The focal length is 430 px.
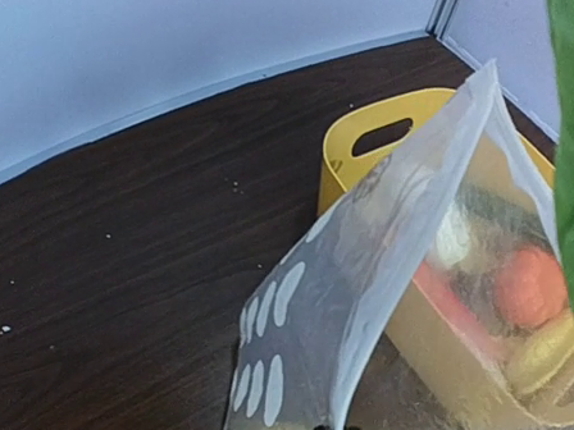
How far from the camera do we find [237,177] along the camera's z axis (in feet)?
1.52

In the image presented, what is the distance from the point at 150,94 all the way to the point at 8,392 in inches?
14.83

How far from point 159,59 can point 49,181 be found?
192 mm

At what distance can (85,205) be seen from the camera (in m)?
0.42

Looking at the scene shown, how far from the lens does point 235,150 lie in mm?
484

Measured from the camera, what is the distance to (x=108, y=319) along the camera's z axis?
0.36 m

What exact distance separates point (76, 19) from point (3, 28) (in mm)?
78

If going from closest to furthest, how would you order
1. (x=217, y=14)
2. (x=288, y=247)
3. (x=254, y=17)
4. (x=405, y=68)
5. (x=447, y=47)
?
1. (x=288, y=247)
2. (x=217, y=14)
3. (x=254, y=17)
4. (x=405, y=68)
5. (x=447, y=47)

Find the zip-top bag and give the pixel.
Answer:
(424, 326)

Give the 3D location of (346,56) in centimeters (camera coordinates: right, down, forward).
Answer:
(8.7, -24.0, 61.7)

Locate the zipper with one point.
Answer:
[363,326]

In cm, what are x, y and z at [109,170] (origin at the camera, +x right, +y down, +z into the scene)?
(-19.8, -4.9, 45.1)

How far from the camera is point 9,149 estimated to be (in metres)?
0.44

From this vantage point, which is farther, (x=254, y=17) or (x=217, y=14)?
(x=254, y=17)

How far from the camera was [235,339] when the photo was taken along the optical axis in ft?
1.18

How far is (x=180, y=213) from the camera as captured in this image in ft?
1.41

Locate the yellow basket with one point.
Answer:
[354, 147]

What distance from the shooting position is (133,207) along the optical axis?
42.7 centimetres

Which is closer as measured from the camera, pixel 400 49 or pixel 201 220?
pixel 201 220

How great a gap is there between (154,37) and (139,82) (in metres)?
0.06
